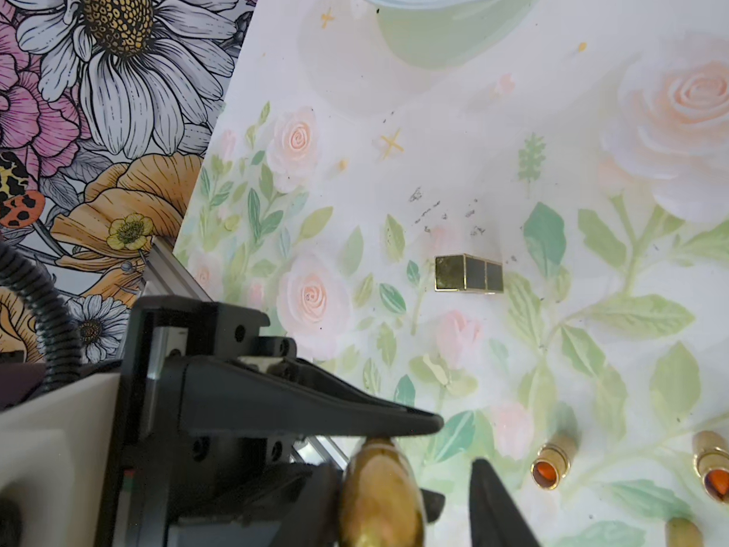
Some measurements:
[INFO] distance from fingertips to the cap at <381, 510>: 1.5 cm
